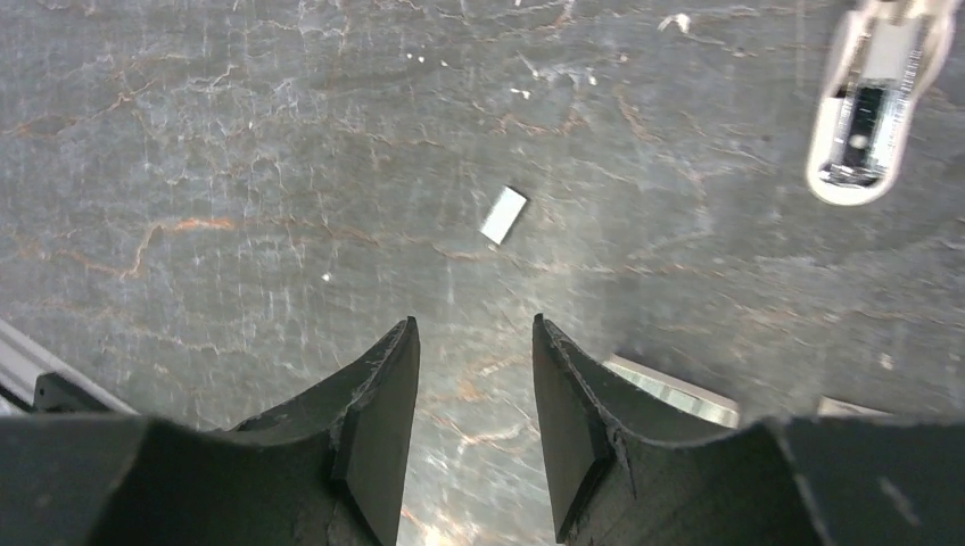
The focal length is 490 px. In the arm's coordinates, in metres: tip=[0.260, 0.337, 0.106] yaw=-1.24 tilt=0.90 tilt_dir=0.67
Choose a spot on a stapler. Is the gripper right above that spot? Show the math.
Stapler: at (892, 39)
Where the gripper would land: (552, 299)
Offset right in the picture ≈ 0.121 m
Offset up in the picture ≈ 0.094 m
Picture right, in the arm's axes = (cos(yaw), sin(yaw)) = (cos(-1.24), sin(-1.24)) = (0.325, -0.946)
Picture up, in the arm's axes = (-sin(yaw), cos(yaw)) = (0.946, 0.325)
Move = offset right * picture right + offset up * picture up = 0.121 * (0.325, -0.946) + 0.094 * (0.946, 0.325) = (0.128, -0.084) m
Goal = tip + move = (0.260, 0.337) + (0.128, -0.084) = (0.388, 0.253) m
Distance to move = sqrt(0.128^2 + (-0.084)^2) = 0.153 m
Lined up (within 0.02 m)? 0.153 >= 0.02, so no
